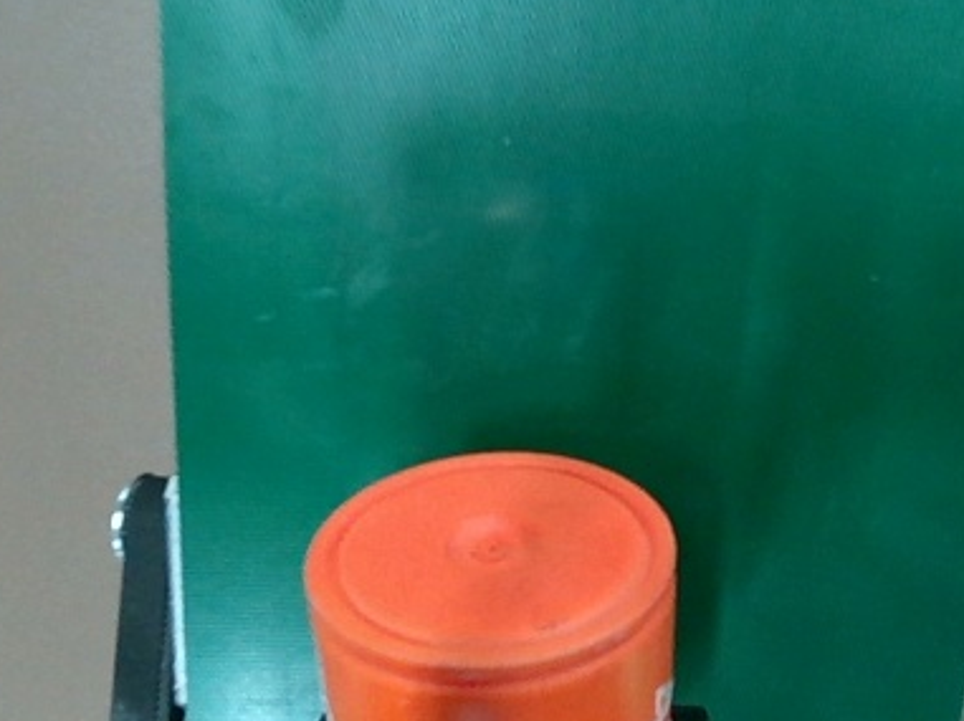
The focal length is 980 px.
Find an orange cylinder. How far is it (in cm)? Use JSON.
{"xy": [494, 593], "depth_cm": 11.7}
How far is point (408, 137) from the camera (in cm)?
15.9
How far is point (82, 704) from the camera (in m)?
0.27
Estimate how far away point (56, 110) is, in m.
0.23
